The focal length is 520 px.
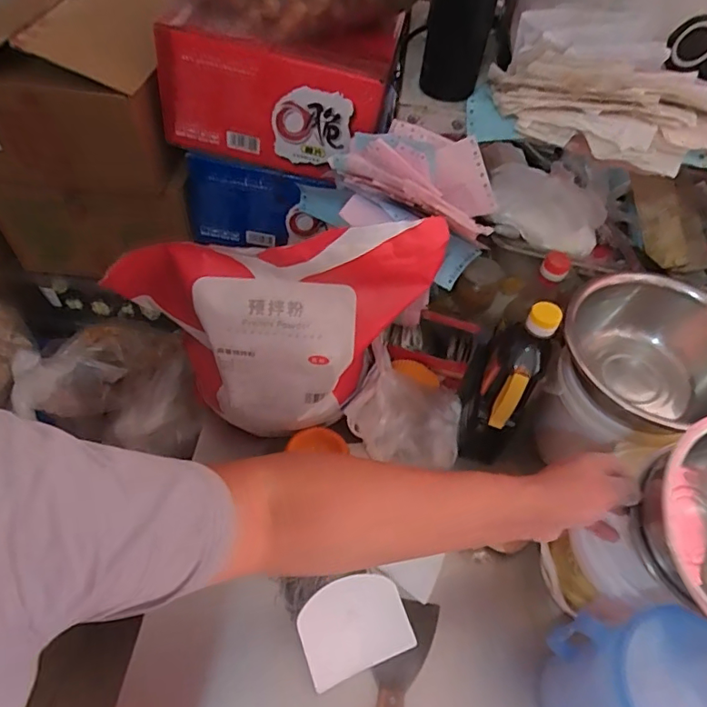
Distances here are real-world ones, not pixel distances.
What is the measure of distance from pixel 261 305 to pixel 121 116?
30.5 centimetres

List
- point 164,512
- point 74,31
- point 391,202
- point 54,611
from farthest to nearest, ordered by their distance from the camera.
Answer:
point 74,31 → point 391,202 → point 164,512 → point 54,611

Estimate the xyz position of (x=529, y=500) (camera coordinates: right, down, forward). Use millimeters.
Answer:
(146, 122, 435)

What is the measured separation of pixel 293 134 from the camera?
24.51 inches

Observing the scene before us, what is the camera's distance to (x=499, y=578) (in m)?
0.750

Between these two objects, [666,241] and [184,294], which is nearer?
[184,294]

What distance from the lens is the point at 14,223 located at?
0.754 metres

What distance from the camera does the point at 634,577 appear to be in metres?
0.513

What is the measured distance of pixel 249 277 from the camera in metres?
0.508

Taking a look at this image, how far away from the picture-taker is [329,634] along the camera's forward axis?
58.8 centimetres

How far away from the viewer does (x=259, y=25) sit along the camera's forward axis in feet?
1.843

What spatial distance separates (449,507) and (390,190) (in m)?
0.335

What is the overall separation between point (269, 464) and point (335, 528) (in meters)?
0.068

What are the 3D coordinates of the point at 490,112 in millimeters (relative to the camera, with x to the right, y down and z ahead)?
(148, -261, 565)

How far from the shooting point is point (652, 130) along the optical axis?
20.28 inches

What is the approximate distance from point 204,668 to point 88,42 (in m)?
0.843

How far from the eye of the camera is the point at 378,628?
60.3 centimetres

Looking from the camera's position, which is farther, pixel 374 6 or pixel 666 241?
pixel 666 241

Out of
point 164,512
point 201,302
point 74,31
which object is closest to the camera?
point 164,512

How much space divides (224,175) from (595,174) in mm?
537

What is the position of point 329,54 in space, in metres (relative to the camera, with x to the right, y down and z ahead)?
(-0.028, -0.347, 0.608)

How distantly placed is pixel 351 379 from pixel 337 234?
0.253 metres

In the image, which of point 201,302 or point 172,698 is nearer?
point 201,302
